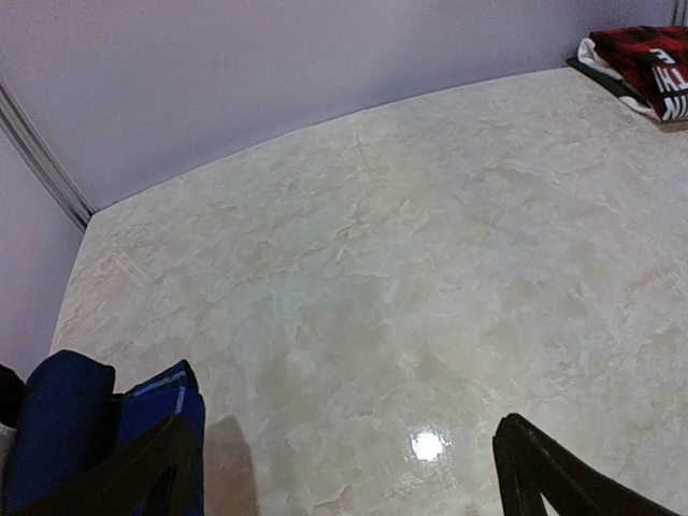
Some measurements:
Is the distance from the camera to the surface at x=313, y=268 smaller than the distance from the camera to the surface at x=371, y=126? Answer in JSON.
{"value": true}
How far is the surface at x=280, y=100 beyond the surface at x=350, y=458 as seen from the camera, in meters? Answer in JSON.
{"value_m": 0.264}
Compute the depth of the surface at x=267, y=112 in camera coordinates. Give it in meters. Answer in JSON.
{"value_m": 0.483}
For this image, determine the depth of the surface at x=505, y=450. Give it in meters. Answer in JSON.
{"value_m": 0.086}
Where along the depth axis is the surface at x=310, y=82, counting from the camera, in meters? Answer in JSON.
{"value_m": 0.465}
